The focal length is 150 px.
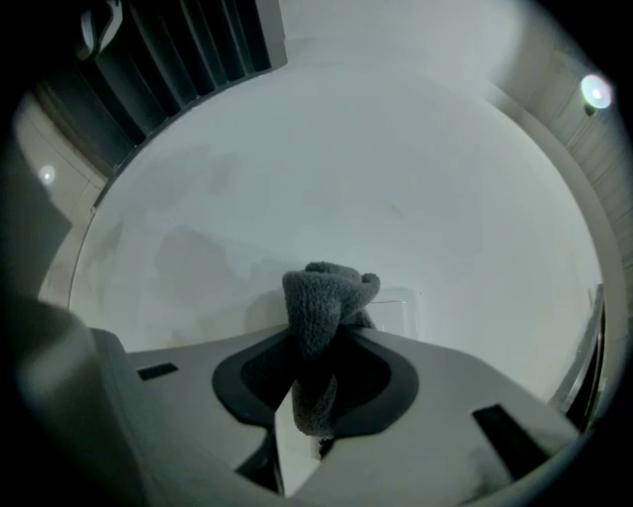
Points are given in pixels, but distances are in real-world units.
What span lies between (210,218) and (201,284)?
0.10m

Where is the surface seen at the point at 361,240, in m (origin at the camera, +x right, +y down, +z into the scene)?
(0.047, -0.008, 0.154)

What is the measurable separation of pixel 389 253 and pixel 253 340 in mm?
139

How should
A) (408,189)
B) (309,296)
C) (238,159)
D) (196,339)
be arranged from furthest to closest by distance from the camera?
(238,159) → (408,189) → (196,339) → (309,296)

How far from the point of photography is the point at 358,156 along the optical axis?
208 mm

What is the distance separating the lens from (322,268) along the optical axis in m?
0.10

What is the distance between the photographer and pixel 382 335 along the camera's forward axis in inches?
3.03

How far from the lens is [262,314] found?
135 millimetres

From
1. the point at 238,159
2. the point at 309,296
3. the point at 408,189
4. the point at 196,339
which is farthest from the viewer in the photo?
the point at 238,159

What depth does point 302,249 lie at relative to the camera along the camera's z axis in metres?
0.16

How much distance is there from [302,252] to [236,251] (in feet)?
0.26

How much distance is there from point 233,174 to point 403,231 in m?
0.28

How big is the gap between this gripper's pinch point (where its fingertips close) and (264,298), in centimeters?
5.7

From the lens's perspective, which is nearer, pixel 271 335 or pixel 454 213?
pixel 271 335

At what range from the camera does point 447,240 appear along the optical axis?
140mm

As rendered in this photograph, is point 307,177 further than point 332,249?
Yes

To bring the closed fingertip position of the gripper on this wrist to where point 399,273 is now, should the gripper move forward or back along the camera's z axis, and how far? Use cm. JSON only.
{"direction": "forward", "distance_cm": 2.8}

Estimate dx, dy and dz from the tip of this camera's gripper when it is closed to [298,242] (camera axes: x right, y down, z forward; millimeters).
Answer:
(-13, -60, 55)

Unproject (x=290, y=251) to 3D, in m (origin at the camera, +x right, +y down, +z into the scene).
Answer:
(-0.029, 0.003, 0.158)

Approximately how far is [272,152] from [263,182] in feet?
0.28

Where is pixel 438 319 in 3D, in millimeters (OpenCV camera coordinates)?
(117, 68, 112)

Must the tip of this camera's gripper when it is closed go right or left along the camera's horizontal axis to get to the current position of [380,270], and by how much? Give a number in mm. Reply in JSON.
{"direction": "right", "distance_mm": 69}

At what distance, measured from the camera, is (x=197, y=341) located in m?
0.13

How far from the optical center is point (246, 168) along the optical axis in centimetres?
23.0

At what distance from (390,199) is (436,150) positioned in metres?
0.18

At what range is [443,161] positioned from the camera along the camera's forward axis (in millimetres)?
190
